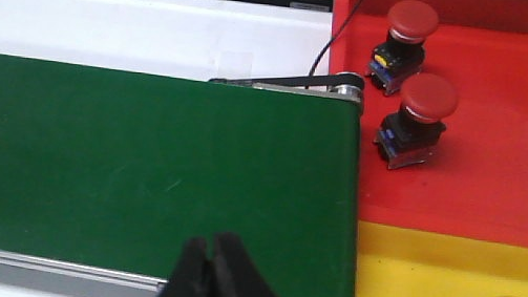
Input: If this photo were printed as a transparency, would the red plastic tray at (x=481, y=187) appear on the left or right when viewed face-up?
Output: right
Input: To tap the small red-capped push button at (x=414, y=19) on the edge nearest to the gripper, which edge should the gripper aim for, right or left as seen by the camera?
Output: left
